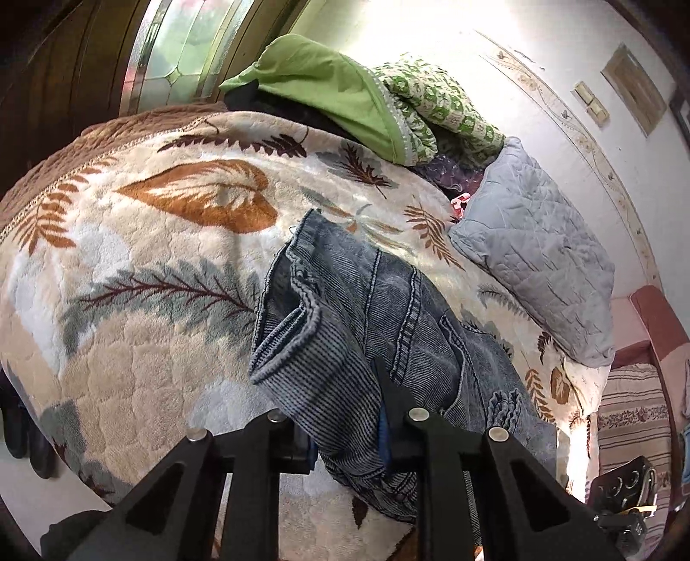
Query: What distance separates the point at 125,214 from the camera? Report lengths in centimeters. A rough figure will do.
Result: 15 centimeters
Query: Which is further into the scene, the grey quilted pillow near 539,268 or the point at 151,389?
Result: The grey quilted pillow near 539,268
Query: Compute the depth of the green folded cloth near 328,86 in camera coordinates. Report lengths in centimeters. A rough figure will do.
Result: 37 centimeters
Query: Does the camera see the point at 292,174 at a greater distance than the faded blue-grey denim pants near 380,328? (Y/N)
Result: Y
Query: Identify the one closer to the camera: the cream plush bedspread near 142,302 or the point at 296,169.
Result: The cream plush bedspread near 142,302
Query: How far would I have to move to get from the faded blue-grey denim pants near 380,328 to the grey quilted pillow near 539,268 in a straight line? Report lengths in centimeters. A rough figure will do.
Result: 50 centimeters
